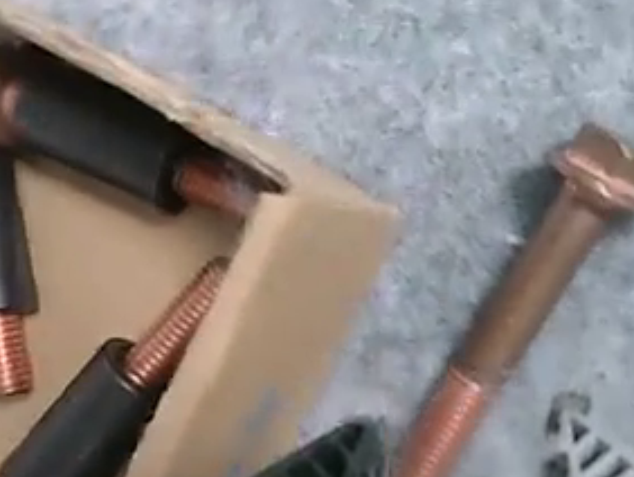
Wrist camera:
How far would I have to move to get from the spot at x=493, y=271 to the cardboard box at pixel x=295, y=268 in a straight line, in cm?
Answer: Roughly 4.4 centimetres.
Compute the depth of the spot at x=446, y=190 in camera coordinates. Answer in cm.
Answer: That's 18.3 centimetres.
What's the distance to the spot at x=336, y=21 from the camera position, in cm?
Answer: Maybe 19.3 centimetres.
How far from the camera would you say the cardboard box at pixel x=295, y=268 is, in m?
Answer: I'd estimate 0.151 metres.
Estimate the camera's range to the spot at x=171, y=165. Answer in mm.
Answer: Somewhere near 192 millimetres.
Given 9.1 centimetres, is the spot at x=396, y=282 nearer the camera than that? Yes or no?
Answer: no
